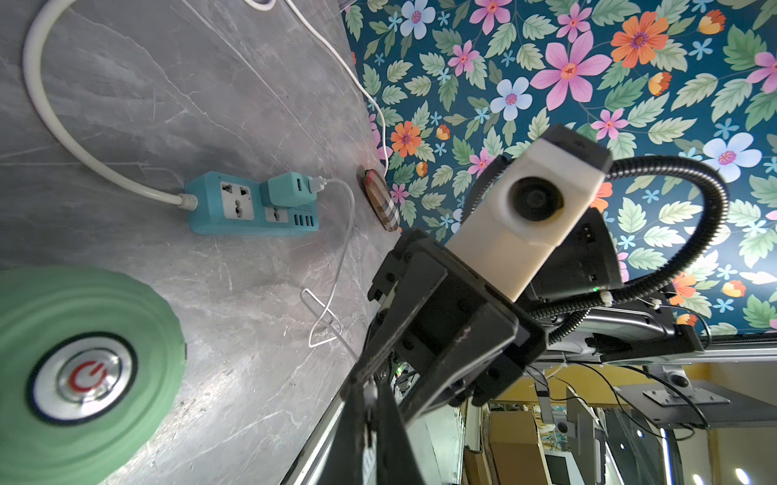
**Question:** left or right to line up w/ the blue power strip at x=236, y=209?
**Answer:** Left

**Question:** Tell me the distance from the camera to the blue power strip at x=236, y=209.
**Answer:** 27.1 cm

